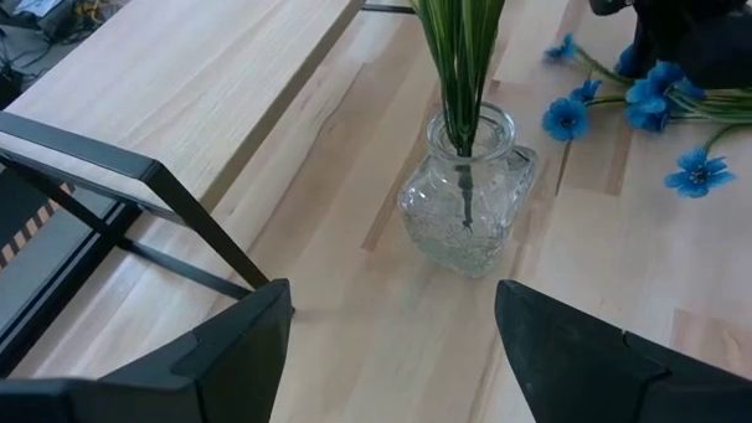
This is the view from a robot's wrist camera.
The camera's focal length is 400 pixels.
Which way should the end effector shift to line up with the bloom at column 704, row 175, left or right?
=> Right.
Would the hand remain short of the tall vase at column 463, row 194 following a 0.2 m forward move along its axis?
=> No.
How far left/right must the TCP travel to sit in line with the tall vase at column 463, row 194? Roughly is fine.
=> Right by 0.05 m.
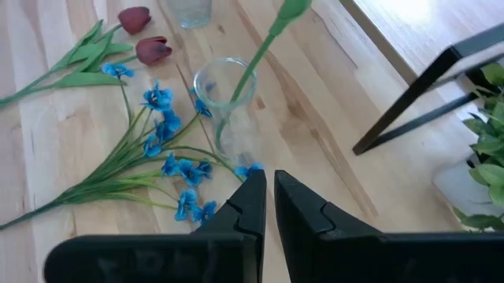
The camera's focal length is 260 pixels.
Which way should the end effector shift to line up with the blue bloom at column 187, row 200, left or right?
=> Left.
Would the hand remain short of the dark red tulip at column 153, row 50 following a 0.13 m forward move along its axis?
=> Yes.
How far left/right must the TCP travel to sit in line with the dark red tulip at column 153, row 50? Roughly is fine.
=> Left by 0.14 m.
